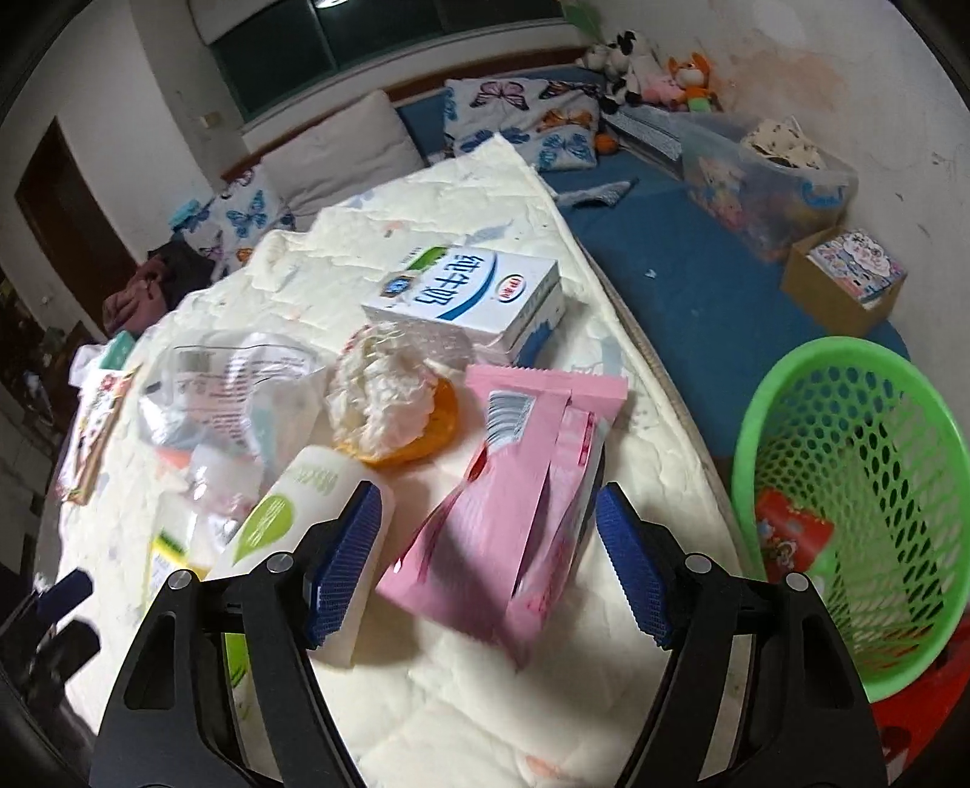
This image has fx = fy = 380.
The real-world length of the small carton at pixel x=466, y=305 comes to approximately 10.8 centimetres.
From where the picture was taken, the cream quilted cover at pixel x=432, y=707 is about 11.4 centimetres away.
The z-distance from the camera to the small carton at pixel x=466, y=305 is 18.7 centimetres.
